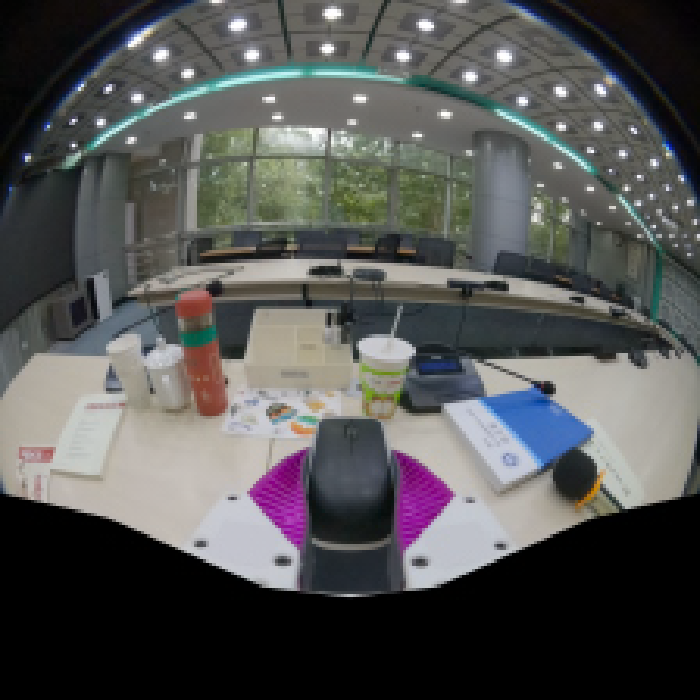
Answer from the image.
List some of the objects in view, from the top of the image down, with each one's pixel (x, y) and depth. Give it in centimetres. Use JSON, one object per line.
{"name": "black foam microphone", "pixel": [217, 289], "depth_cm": 46.7}
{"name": "red thermos bottle", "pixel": [195, 307], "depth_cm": 37.0}
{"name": "beige storage box", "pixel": [285, 348], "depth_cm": 56.9}
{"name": "white paper cup", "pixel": [382, 360], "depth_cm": 41.1}
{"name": "white paper cup", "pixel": [126, 360], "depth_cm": 37.6}
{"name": "white ceramic jar", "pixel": [167, 373], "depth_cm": 39.9}
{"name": "black conference microphone", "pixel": [548, 389], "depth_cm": 48.0}
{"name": "sticker sheet", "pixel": [251, 410], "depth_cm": 47.5}
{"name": "blue and white book", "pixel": [514, 435], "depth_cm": 39.5}

